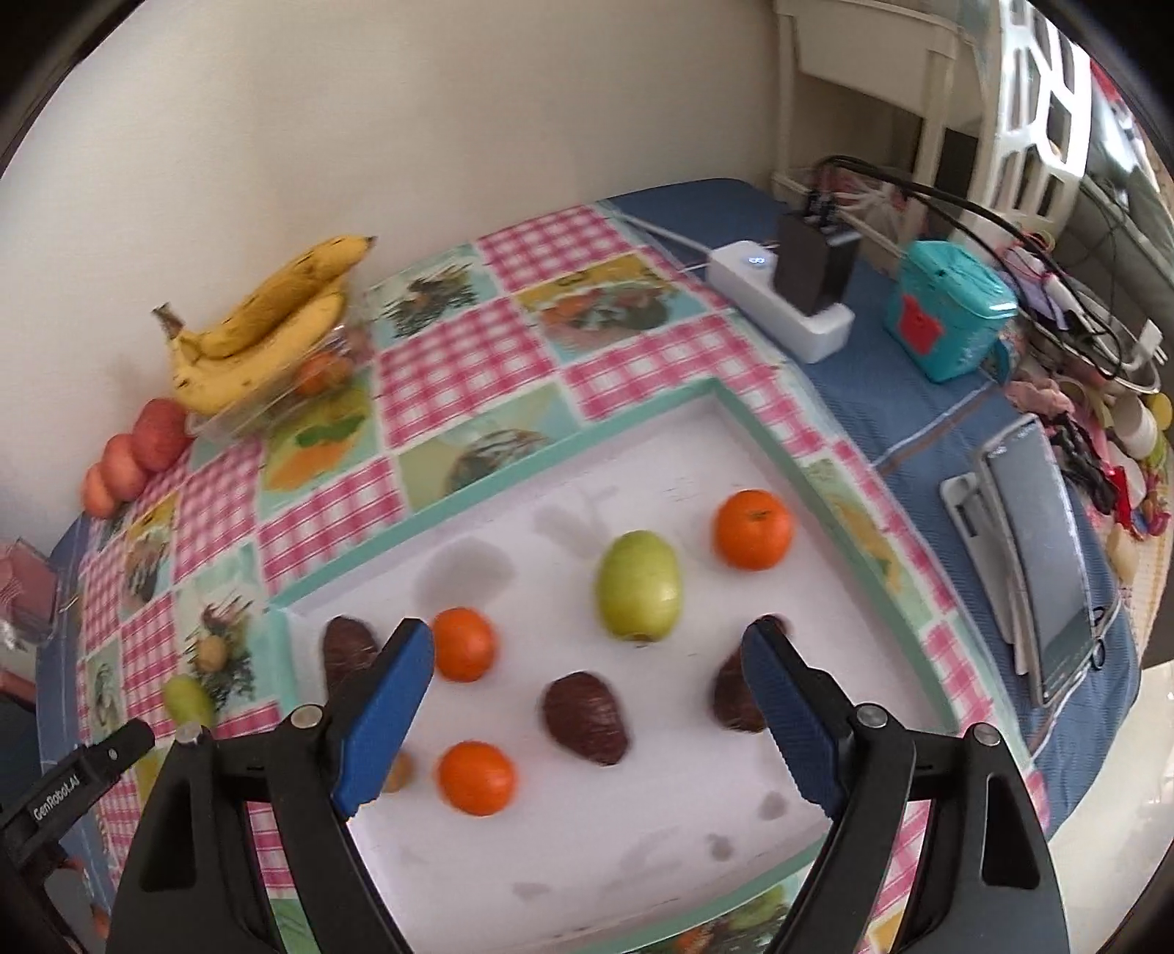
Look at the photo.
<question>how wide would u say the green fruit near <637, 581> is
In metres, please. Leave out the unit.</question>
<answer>0.036</answer>
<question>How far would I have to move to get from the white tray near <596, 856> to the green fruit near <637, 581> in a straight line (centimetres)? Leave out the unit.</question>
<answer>13.2</answer>
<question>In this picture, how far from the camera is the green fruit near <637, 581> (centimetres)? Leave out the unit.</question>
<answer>18.3</answer>
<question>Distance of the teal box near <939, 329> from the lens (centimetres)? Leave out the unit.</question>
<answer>22.5</answer>
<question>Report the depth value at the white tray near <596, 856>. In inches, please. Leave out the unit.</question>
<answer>6.3</answer>
